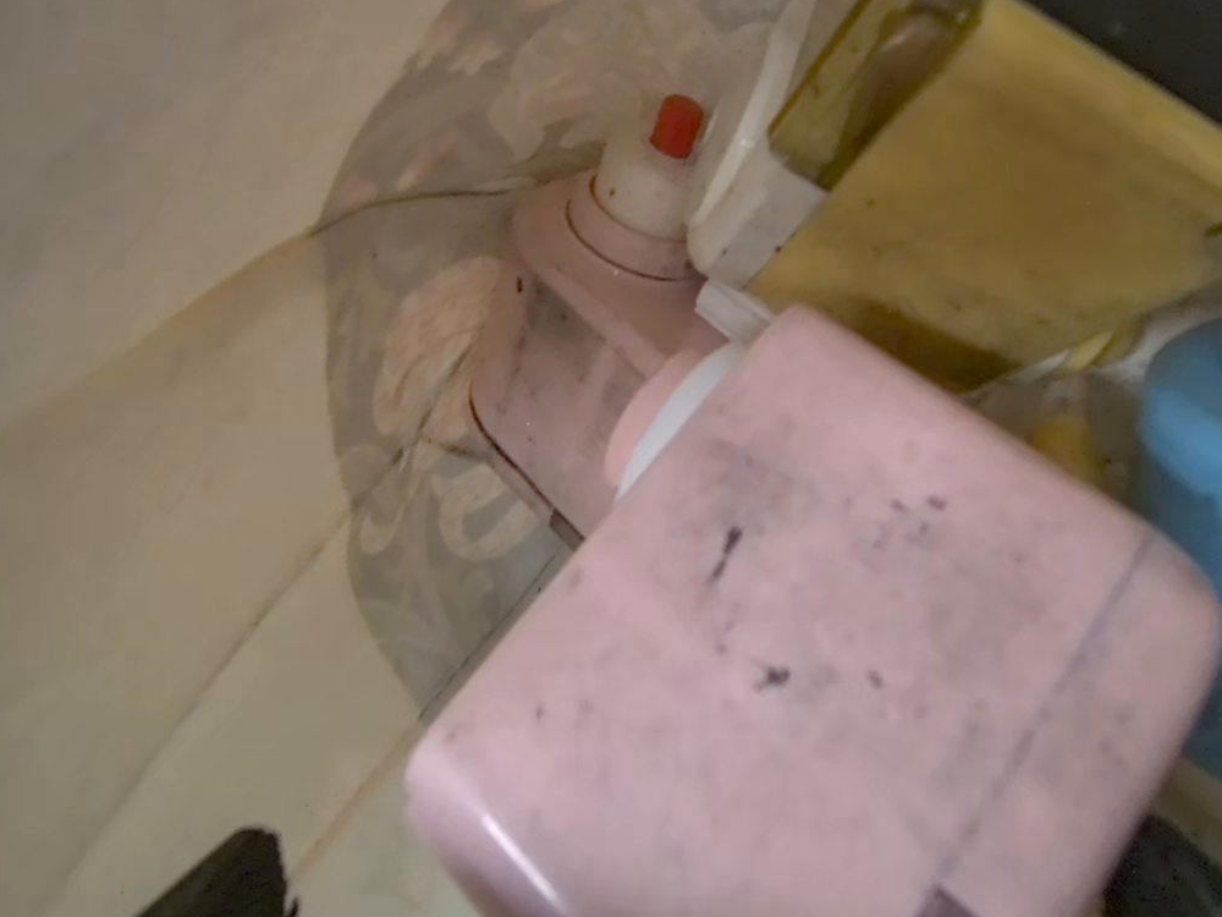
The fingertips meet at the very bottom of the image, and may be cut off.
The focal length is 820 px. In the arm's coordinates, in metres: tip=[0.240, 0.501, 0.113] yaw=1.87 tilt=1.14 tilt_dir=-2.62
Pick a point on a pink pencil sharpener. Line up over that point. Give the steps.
Pink pencil sharpener: at (805, 690)
Spot straight below the gripper: (689, 892)
Gap right in the picture ≈ 0.021 m
Gap up in the picture ≈ 0.013 m
Picture right, in the arm's axes = (cos(yaw), sin(yaw)) = (cos(1.87), sin(1.87)) = (-0.295, 0.956)
Picture up, in the arm's axes = (-sin(yaw), cos(yaw)) = (-0.956, -0.295)
Move = gap right * picture right + gap up * picture up = 0.021 * (-0.295, 0.956) + 0.013 * (-0.956, -0.295) = (-0.019, 0.016) m
Target = tip + move = (0.240, 0.501) + (-0.019, 0.016) = (0.221, 0.517) m
Distance to move = sqrt((-0.019)^2 + 0.016^2) = 0.025 m
Lined up already (within 0.02 m)? 0.025 >= 0.02, so no
